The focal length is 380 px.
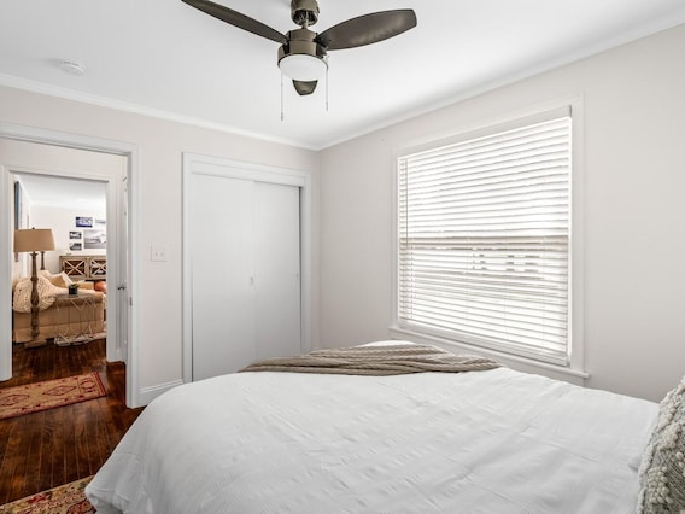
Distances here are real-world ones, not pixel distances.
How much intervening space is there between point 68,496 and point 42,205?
9028mm

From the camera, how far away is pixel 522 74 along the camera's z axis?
8.19 feet

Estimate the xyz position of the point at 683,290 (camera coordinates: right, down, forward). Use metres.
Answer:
(1.68, 0.16, 1.90)

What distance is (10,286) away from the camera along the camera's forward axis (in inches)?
148

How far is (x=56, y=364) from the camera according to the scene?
14.1 feet

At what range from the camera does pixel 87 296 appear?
5.46 metres

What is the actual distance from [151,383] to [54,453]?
0.81 meters

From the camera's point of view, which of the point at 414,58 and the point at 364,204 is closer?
the point at 414,58

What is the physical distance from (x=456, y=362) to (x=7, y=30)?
2989 mm

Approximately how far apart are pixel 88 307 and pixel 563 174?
6084 mm

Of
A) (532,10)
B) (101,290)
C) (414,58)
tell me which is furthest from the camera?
(101,290)

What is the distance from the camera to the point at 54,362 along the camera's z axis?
4.39 m

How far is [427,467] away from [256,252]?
3.16 meters

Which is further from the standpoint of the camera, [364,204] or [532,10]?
[364,204]

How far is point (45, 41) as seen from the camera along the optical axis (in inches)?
84.0

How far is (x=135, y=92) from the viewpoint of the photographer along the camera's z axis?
110 inches

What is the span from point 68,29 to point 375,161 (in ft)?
7.90

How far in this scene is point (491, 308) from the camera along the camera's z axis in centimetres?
274

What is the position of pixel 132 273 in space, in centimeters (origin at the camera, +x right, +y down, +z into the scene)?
(-172, 13, 309)

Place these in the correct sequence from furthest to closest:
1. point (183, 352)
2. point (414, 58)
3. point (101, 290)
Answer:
1. point (101, 290)
2. point (183, 352)
3. point (414, 58)

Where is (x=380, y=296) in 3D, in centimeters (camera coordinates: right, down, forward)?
(35, 37, 358)

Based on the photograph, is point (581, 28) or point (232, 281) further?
point (232, 281)

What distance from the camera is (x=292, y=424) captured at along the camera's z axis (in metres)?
1.36
